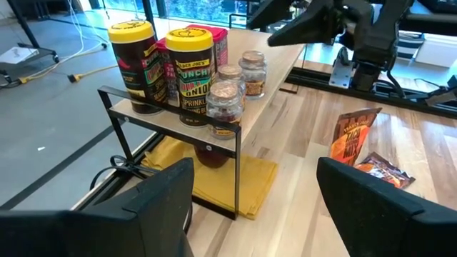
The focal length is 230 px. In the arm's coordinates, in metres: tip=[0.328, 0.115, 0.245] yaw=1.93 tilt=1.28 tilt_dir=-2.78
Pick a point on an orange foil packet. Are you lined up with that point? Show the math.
Orange foil packet: at (354, 123)
Spot straight below the gripper: below the picture
Gap right in the picture ≈ 0.194 m
Gap up in the picture ≈ 0.234 m
Picture right, in the arm's axes = (cos(yaw), sin(yaw)) = (cos(1.93), sin(1.93)) = (-0.352, 0.936)
Picture up, in the arm's axes = (-sin(yaw), cos(yaw)) = (-0.936, -0.352)
Move = gap right * picture right + gap up * picture up = 0.194 * (-0.352, 0.936) + 0.234 * (-0.936, -0.352) = (-0.287, 0.099) m
Goal = tip + move = (0.328, 0.115) + (-0.287, 0.099) = (0.041, 0.214) m
Distance to move = sqrt((-0.287)^2 + 0.099^2) = 0.304 m
Lined up (within 0.02 m)? 0.304 >= 0.02, so no
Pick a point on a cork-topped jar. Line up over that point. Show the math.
Cork-topped jar: at (253, 61)
Spot straight below the gripper: below the picture
Gap right in the picture ≈ 0.020 m
Gap up in the picture ≈ 0.226 m
Picture right, in the arm's axes = (cos(yaw), sin(yaw)) = (cos(1.93), sin(1.93)) = (-0.352, 0.936)
Picture up, in the arm's axes = (-sin(yaw), cos(yaw)) = (-0.936, -0.352)
Move = gap right * picture right + gap up * picture up = 0.020 * (-0.352, 0.936) + 0.226 * (-0.936, -0.352) = (-0.219, -0.061) m
Goal = tip + move = (0.328, 0.115) + (-0.219, -0.061) = (0.109, 0.054) m
Distance to move = sqrt((-0.219)^2 + (-0.061)^2) = 0.227 m
Lined up before moving (within 0.02 m)? 0.227 >= 0.02, so no
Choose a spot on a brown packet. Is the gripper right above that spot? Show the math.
Brown packet: at (375, 165)
Spot straight below the gripper: below the picture
Gap right in the picture ≈ 0.255 m
Gap up in the picture ≈ 0.225 m
Picture right, in the arm's axes = (cos(yaw), sin(yaw)) = (cos(1.93), sin(1.93)) = (-0.352, 0.936)
Picture up, in the arm's axes = (-sin(yaw), cos(yaw)) = (-0.936, -0.352)
Move = gap right * picture right + gap up * picture up = 0.255 * (-0.352, 0.936) + 0.225 * (-0.936, -0.352) = (-0.300, 0.159) m
Goal = tip + move = (0.328, 0.115) + (-0.300, 0.159) = (0.028, 0.274) m
Distance to move = sqrt((-0.300)^2 + 0.159^2) = 0.340 m
Lined up (within 0.02 m)? 0.340 >= 0.02, so no
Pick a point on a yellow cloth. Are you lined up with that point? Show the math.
Yellow cloth: at (215, 179)
Spot straight below the gripper: below the picture
Gap right in the picture ≈ -0.038 m
Gap up in the picture ≈ 0.196 m
Picture right, in the arm's axes = (cos(yaw), sin(yaw)) = (cos(1.93), sin(1.93)) = (-0.352, 0.936)
Picture up, in the arm's axes = (-sin(yaw), cos(yaw)) = (-0.936, -0.352)
Move = gap right * picture right + gap up * picture up = -0.038 * (-0.352, 0.936) + 0.196 * (-0.936, -0.352) = (-0.170, -0.105) m
Goal = tip + move = (0.328, 0.115) + (-0.170, -0.105) = (0.158, 0.010) m
Distance to move = sqrt((-0.170)^2 + (-0.105)^2) = 0.200 m
Lined up (within 0.02 m)? 0.200 >= 0.02, so no
